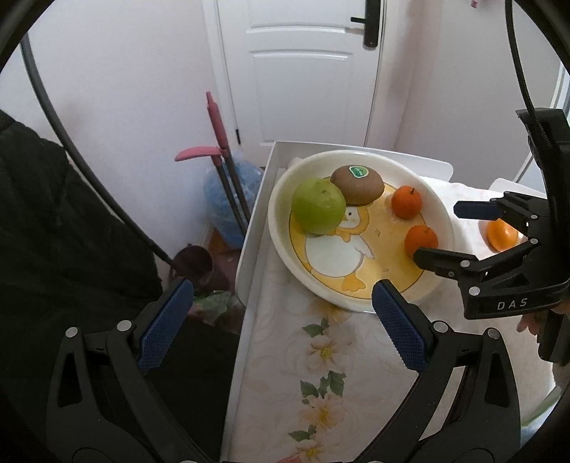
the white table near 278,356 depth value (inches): 6.0
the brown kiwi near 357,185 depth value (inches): 8.6
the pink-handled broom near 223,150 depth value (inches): 16.0
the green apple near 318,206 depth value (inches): 7.4
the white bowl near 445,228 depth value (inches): 7.5
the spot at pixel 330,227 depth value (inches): 7.8
